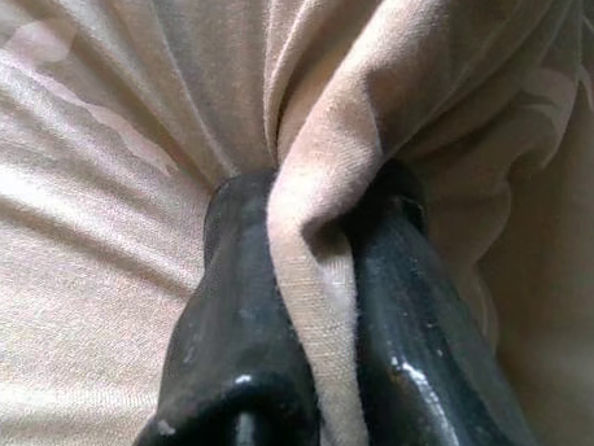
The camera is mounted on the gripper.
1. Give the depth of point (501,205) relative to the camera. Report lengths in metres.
Approximately 0.123m
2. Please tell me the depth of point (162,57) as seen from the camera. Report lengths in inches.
Approximately 3.3in
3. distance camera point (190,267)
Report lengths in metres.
Approximately 0.094m
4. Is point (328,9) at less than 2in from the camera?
No
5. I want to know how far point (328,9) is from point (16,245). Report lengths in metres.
Approximately 0.068m
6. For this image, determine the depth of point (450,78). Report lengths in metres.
Approximately 0.068m
